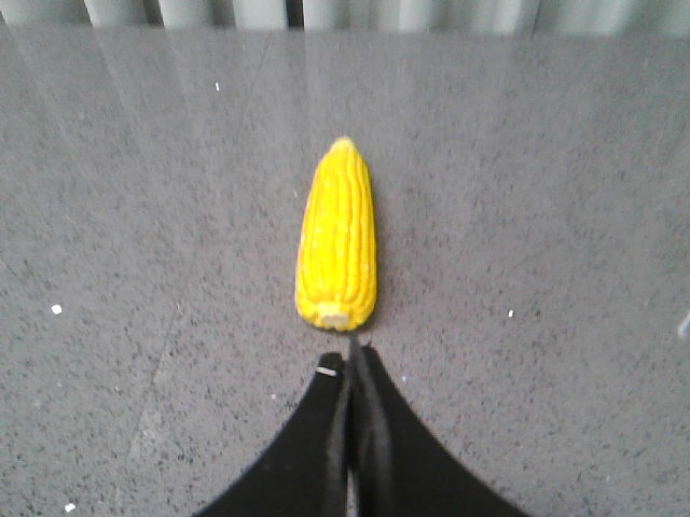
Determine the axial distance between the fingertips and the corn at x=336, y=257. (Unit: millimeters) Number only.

204

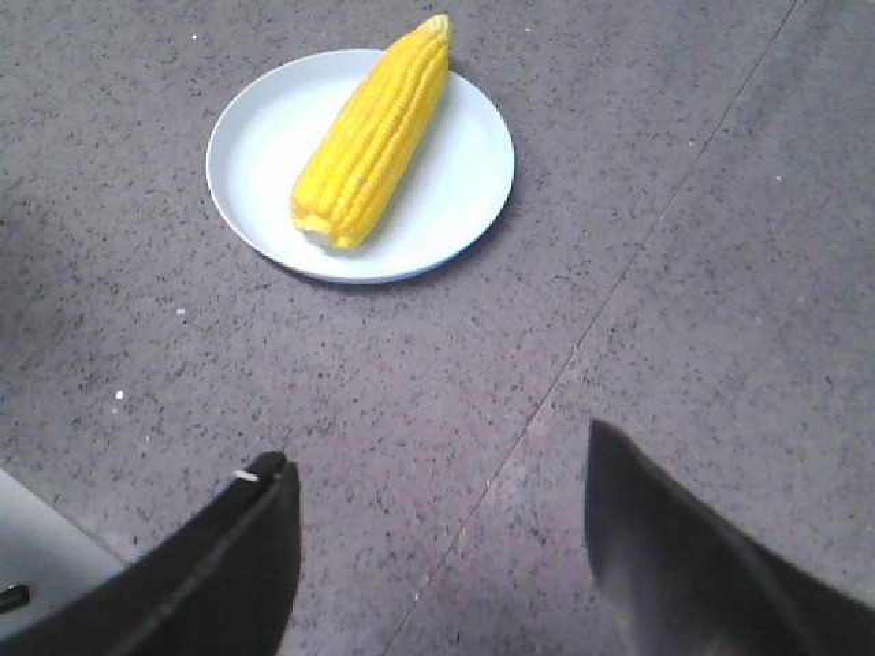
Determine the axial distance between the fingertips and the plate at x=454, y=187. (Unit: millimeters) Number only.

324

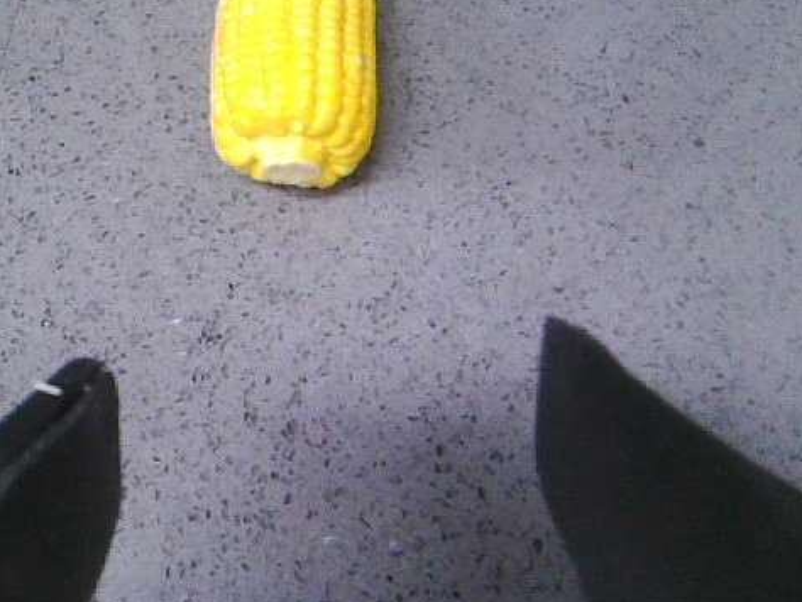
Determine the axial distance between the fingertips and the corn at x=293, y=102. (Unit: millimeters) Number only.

132

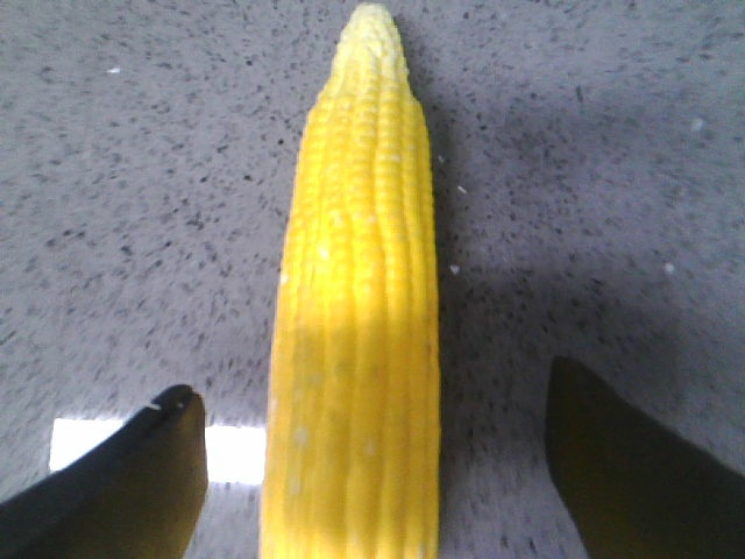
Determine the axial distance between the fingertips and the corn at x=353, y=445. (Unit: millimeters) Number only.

25

